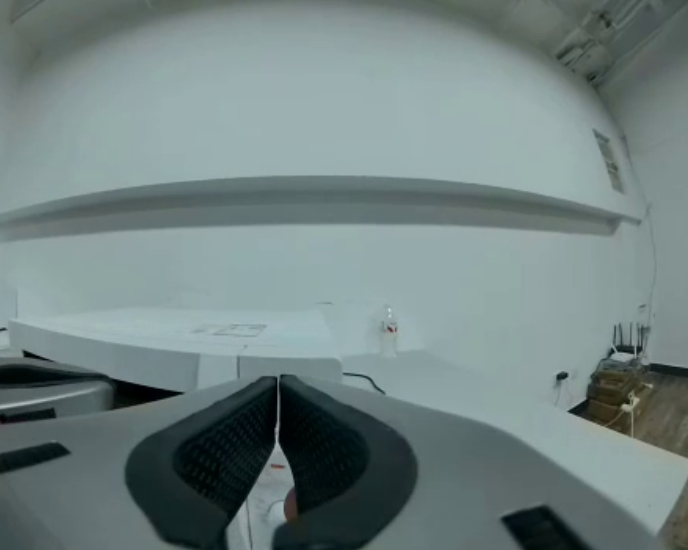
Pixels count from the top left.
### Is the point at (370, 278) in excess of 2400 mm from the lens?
No.

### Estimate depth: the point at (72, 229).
706 mm.

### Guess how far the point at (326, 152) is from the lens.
About 873 mm.

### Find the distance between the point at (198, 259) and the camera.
The point at (198, 259) sits about 878 mm away.

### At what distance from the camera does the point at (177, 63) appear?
732 mm from the camera.

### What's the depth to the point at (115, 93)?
Looks like 644 mm.

